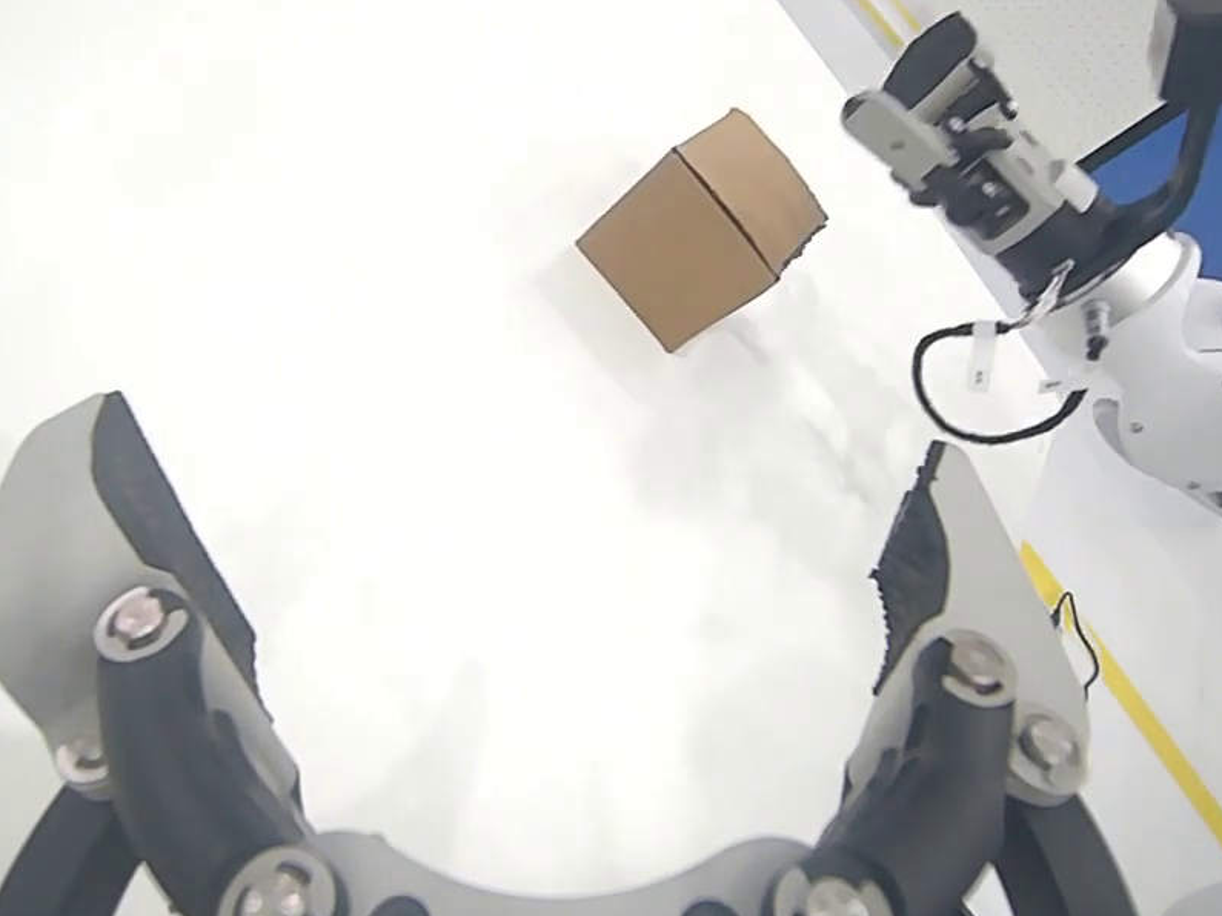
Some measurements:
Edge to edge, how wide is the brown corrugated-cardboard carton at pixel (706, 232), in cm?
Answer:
Close to 11.4 cm.
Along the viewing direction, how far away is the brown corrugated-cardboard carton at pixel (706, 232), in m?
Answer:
That's 0.364 m.
